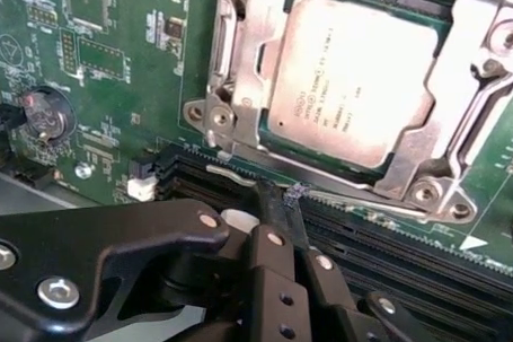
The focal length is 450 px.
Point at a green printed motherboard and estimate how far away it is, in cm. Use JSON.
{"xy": [105, 34], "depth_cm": 15.6}
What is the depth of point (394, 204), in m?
0.15
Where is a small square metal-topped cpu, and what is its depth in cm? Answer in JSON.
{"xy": [352, 79], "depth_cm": 12.3}
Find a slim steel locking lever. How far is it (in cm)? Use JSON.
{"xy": [472, 117], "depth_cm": 11.8}
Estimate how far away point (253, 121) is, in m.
0.14
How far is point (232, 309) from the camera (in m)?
0.10
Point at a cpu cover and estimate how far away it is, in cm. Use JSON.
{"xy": [391, 174], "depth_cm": 13.4}
